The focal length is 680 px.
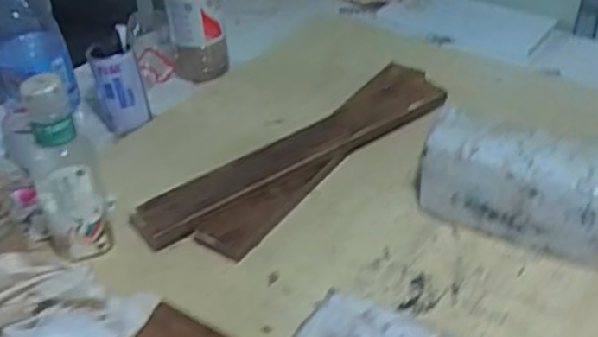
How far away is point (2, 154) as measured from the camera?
3.068ft

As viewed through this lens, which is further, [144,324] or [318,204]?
[318,204]

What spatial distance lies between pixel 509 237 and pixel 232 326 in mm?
317

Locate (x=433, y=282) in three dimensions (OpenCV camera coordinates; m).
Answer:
(0.139, 0.118, 0.699)

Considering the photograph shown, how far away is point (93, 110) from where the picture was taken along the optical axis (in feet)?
3.302

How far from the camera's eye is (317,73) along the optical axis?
39.07 inches

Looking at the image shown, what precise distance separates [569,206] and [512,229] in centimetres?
8.2

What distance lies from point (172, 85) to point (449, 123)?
0.487m

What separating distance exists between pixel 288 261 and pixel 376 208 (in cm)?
13.7

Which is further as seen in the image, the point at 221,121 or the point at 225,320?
the point at 221,121

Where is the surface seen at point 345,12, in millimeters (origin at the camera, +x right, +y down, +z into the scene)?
(81, -274, 1185)

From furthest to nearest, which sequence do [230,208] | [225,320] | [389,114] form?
[389,114]
[230,208]
[225,320]

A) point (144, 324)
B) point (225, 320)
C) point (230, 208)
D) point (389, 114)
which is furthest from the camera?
point (389, 114)

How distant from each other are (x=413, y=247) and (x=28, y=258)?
1.275 ft

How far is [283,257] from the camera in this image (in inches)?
28.53

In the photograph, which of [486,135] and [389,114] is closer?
[486,135]

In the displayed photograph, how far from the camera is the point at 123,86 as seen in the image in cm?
89.9

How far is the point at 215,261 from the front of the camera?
0.740 m

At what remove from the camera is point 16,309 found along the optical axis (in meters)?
0.630

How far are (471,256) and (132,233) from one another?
0.377 m

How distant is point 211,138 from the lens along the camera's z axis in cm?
91.7

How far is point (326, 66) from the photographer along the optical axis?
100.4cm

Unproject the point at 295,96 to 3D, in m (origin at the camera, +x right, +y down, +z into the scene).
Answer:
(-0.004, -0.103, 0.967)
